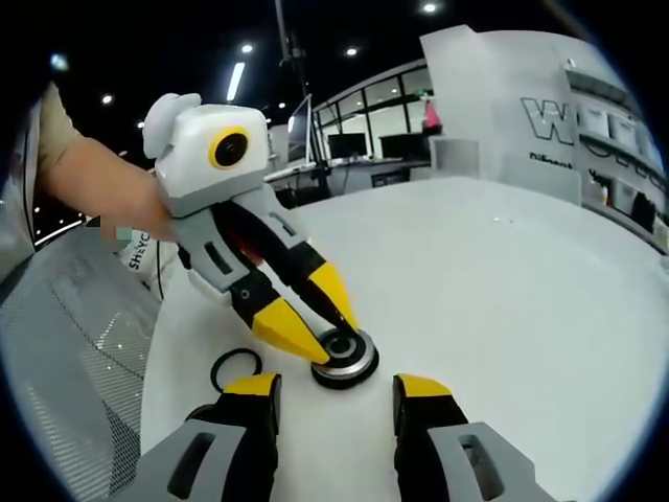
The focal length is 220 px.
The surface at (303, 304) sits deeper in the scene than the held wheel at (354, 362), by 8.7 cm.
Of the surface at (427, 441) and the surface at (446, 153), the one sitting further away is the surface at (446, 153).
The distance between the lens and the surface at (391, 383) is 12.3 cm.
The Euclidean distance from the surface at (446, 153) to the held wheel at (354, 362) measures 173.2 cm.
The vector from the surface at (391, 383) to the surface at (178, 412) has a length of 15.7 cm.
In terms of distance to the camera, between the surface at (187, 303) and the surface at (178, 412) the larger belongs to the surface at (187, 303).
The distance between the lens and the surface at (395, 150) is 266.0 cm.
